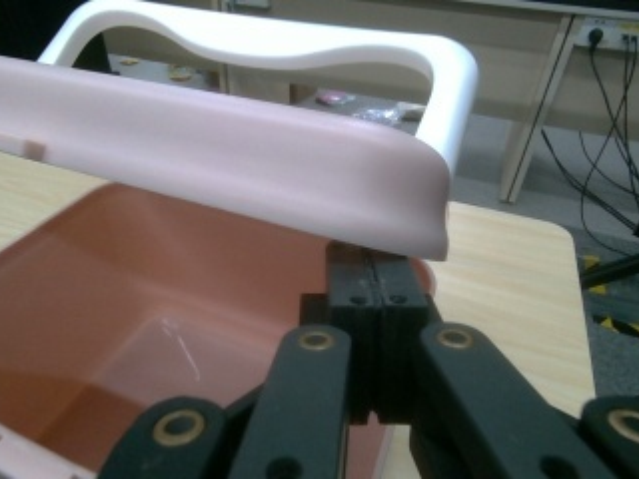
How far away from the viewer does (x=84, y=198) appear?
266mm

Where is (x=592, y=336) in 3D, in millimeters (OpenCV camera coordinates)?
(716, 255, 1129)

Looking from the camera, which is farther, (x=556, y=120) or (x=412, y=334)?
(x=556, y=120)

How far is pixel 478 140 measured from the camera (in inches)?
80.46

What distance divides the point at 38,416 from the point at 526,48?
5.073 ft

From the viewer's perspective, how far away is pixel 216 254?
30.4 cm

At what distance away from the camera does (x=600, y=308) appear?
1.21 m

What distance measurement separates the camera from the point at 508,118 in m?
1.50

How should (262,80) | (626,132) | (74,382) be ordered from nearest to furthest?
(74,382)
(626,132)
(262,80)

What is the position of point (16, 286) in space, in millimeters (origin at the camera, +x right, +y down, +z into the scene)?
(-167, 26, 238)

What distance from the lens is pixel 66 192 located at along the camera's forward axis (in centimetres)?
50.1

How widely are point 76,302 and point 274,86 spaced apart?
172.5cm

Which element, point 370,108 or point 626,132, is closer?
point 626,132

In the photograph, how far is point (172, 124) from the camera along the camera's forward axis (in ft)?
0.31

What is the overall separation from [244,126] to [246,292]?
0.780 feet

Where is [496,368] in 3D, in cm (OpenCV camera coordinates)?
(2.6, 1.9, 6.3)

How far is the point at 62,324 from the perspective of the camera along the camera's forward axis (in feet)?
0.90

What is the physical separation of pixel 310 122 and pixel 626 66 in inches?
60.84

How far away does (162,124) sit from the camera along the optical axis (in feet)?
0.32

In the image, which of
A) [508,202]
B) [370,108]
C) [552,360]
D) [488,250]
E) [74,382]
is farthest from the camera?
[370,108]

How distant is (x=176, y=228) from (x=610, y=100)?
147.4cm

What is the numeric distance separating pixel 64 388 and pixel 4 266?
102mm

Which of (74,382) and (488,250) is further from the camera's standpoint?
(488,250)
